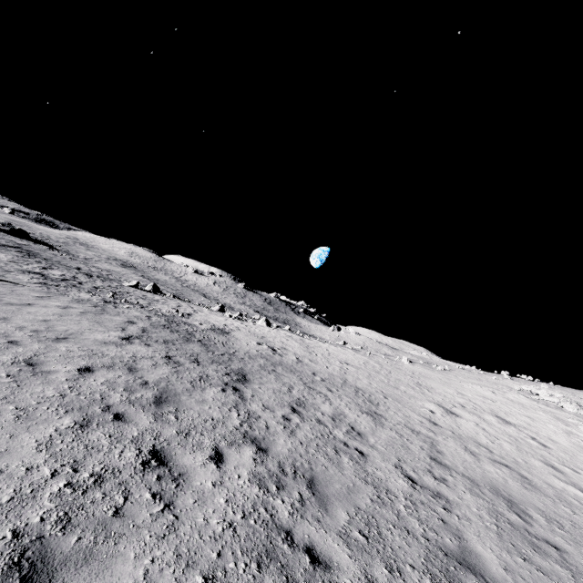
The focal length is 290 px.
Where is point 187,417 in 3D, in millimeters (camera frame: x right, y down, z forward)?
(-2305, 2788, 6441)

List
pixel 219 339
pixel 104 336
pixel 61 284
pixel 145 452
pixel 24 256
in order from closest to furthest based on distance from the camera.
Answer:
1. pixel 145 452
2. pixel 104 336
3. pixel 219 339
4. pixel 61 284
5. pixel 24 256

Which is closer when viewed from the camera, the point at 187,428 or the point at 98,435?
the point at 98,435

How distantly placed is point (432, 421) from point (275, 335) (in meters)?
15.7

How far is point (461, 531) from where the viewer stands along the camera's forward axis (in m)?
5.57

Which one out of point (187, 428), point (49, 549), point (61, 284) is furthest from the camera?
point (61, 284)

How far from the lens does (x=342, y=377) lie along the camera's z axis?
53.0 ft

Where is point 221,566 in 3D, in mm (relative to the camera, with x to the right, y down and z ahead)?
(-805, 3171, 3365)

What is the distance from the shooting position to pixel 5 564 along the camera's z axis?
2.65m

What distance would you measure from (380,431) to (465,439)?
424 cm

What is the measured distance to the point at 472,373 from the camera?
26.0 metres

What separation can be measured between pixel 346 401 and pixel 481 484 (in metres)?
5.03

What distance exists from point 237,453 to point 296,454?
1463mm

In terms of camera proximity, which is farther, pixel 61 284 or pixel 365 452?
pixel 61 284

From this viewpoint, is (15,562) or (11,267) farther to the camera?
(11,267)

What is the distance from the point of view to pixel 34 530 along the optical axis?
3.02m

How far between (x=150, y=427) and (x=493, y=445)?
12.5 meters

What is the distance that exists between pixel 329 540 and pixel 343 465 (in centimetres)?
250

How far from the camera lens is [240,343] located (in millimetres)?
17578

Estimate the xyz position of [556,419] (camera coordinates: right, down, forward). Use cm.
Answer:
(1478, 715, 1628)

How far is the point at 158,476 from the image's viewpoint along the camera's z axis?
4.39 m

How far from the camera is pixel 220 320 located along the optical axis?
1082 inches

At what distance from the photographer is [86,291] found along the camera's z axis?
20109 millimetres
